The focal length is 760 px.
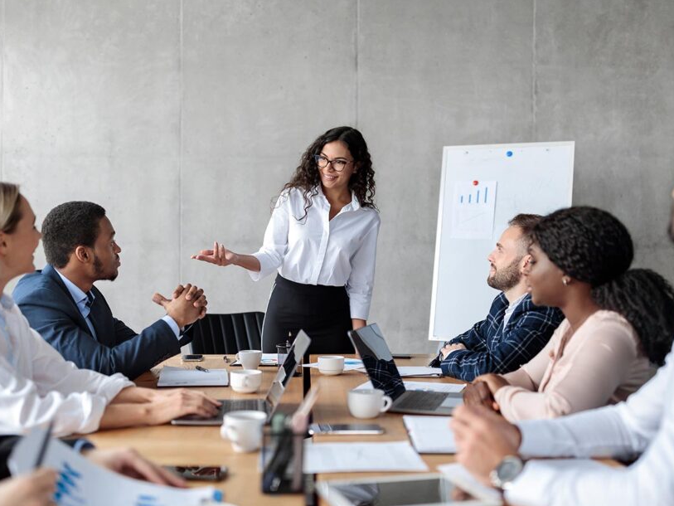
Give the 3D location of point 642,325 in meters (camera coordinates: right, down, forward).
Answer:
(0.82, 0.20, 2.07)

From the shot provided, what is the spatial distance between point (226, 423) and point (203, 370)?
123 centimetres

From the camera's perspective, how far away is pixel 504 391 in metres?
2.17

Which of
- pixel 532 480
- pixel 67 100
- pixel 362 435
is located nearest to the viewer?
pixel 532 480

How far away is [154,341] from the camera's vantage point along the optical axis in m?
2.67

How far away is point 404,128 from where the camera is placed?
552cm

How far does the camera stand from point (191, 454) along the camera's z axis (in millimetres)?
1709

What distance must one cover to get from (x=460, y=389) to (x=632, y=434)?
102 cm

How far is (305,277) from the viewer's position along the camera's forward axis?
4102mm

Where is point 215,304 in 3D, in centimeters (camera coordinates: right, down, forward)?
(-88, 37, 553)

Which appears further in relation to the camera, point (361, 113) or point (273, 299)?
point (361, 113)

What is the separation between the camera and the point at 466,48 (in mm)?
5526

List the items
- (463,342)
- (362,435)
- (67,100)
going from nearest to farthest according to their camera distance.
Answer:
(362,435) → (463,342) → (67,100)

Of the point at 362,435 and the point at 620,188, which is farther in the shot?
the point at 620,188

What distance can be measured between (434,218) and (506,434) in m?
4.12

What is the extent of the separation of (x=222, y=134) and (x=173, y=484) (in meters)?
4.32

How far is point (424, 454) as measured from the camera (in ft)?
5.72

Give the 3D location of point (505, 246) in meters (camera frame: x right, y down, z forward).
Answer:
(0.70, -0.03, 3.17)

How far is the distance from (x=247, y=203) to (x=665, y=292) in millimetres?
3756

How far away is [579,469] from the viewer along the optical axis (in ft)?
4.42

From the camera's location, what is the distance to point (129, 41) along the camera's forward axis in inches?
216

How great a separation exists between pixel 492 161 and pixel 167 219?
233cm
